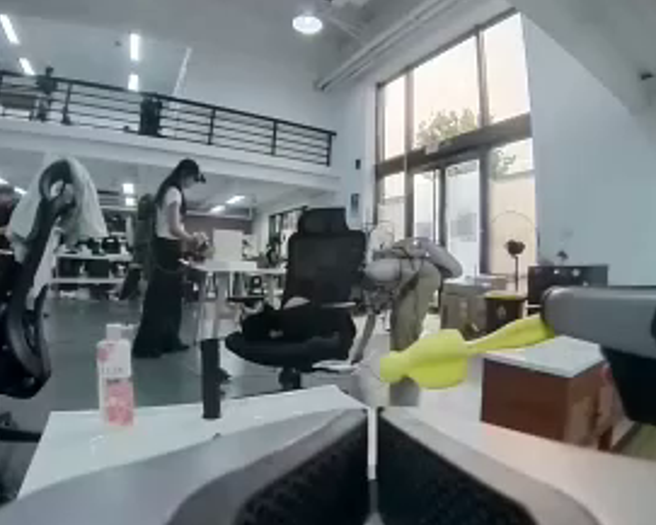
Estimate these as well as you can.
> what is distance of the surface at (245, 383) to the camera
around 2.38 m
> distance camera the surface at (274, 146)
around 6.60 m
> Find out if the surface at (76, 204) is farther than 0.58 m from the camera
yes
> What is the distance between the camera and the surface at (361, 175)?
around 6.37 m
